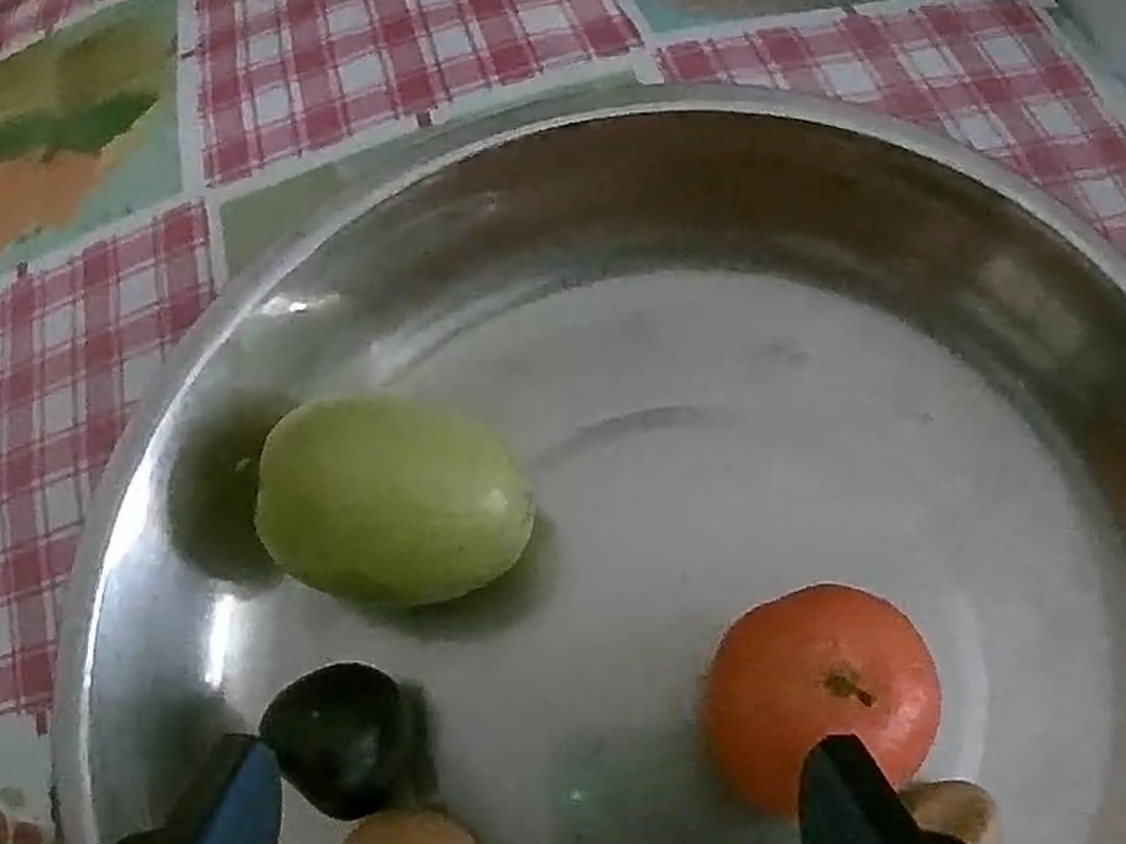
**Pick the item nearer the photo's left edge: the orange fruit at pixel column 812, row 663 or the green fruit at pixel column 389, row 500?**
The green fruit.

**Dragging the orange fruit at pixel column 812, row 663 to the left in the image: toward the centre or away from the centre?**
Toward the centre.

**Suppose the image is mirrored across its vertical midline. Is the silver plate at pixel column 772, row 344 then right or left of centre?**
Left.

**Which side of the green fruit at pixel column 389, row 500 do I nudge, right or left, so it ends up farther from the middle of the image?**
Right.

